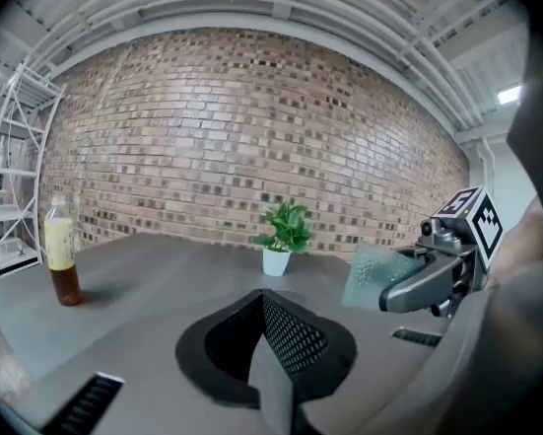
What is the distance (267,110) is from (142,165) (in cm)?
78.9

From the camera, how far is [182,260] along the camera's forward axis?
50.0 centimetres

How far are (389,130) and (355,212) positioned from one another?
2.487ft

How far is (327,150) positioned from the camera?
82.8 cm

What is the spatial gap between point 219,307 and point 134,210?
79.8 cm

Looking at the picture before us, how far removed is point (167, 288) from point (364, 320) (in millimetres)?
527

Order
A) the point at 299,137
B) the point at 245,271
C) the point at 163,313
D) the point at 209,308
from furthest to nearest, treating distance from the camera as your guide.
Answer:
1. the point at 299,137
2. the point at 245,271
3. the point at 209,308
4. the point at 163,313

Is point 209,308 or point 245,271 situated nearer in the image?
point 209,308

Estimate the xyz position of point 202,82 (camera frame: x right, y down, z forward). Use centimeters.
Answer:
(-41.1, -82.3, 65.8)

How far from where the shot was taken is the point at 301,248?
52.1 cm

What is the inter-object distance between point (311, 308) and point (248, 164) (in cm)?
70.1

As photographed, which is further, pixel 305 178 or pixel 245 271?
pixel 305 178

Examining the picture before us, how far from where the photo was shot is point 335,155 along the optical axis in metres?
0.839

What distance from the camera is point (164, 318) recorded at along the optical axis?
22.7cm

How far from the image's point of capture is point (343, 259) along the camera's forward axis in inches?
36.16

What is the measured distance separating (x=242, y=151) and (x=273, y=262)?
0.588 meters

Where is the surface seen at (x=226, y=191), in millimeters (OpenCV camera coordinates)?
(-238, -135, 756)

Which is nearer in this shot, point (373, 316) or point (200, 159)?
point (373, 316)

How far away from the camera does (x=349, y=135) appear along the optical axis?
0.843m

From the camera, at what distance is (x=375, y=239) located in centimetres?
95.4

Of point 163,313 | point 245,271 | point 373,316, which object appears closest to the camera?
point 163,313

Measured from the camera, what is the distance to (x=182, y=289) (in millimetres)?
339

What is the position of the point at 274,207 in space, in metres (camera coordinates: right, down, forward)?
(0.016, -0.054, 0.807)
